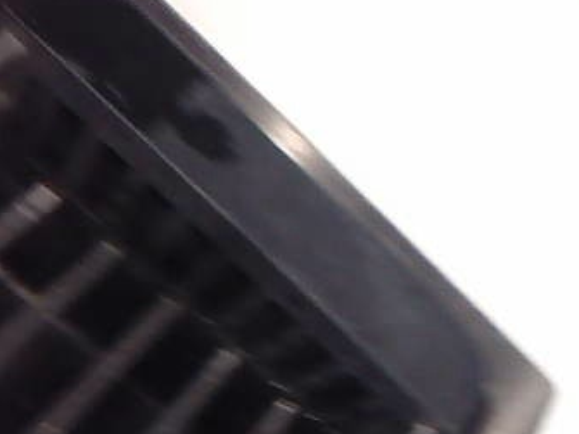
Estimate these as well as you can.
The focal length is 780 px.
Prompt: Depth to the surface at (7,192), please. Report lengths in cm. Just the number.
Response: 29.5

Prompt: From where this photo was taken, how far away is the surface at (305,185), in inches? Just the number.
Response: 11.0

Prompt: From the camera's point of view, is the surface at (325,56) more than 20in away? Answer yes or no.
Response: no

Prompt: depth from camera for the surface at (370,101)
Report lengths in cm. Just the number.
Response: 32.1

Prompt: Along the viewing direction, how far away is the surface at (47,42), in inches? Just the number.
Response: 10.2

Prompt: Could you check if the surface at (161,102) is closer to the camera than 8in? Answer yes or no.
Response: no

